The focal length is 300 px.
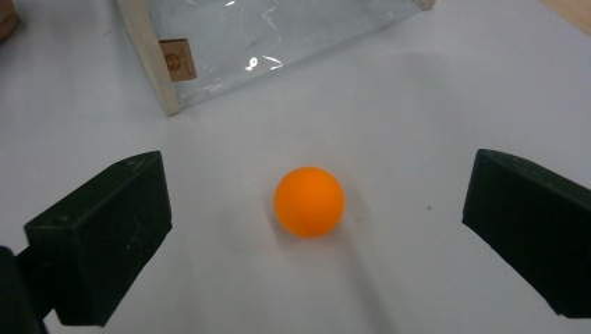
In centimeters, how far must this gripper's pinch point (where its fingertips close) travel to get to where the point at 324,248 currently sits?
8.1

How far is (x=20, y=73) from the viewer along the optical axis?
26.1 cm

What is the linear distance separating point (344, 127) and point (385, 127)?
2.9 centimetres

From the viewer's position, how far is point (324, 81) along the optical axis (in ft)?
0.79

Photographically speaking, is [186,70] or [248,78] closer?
[186,70]

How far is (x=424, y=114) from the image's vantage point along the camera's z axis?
0.725 ft

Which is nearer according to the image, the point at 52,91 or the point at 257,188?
the point at 257,188

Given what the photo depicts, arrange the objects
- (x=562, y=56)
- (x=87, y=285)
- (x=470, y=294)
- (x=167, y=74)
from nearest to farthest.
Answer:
(x=87, y=285), (x=470, y=294), (x=167, y=74), (x=562, y=56)

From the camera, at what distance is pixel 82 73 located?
25.7 centimetres

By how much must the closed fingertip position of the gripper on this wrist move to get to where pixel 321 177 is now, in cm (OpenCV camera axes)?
(0.5, -0.1, 5.0)

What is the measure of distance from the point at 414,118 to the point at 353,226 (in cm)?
9.4

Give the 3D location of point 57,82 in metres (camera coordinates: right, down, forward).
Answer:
(-0.200, -0.071, 0.253)

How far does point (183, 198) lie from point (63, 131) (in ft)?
0.39

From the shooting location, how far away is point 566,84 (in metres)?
0.23

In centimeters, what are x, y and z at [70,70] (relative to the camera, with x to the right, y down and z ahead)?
(-19.4, -8.3, 25.9)

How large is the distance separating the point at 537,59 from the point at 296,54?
0.19m

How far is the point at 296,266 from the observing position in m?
0.18

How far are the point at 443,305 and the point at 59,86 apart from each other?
0.33 metres

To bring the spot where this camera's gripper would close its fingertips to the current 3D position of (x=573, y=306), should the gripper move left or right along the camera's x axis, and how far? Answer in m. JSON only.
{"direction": "right", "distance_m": 0.049}

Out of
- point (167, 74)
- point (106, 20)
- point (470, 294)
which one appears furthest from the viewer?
point (106, 20)

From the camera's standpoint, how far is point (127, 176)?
0.07 metres

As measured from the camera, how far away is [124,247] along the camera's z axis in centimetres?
6.6

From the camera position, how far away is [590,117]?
21.3cm

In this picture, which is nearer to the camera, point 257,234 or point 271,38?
point 257,234

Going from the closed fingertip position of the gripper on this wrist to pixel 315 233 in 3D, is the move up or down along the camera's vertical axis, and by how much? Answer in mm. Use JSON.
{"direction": "down", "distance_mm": 30}

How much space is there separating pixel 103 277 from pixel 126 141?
189 mm

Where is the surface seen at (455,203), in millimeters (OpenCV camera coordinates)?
(100, 23, 189)
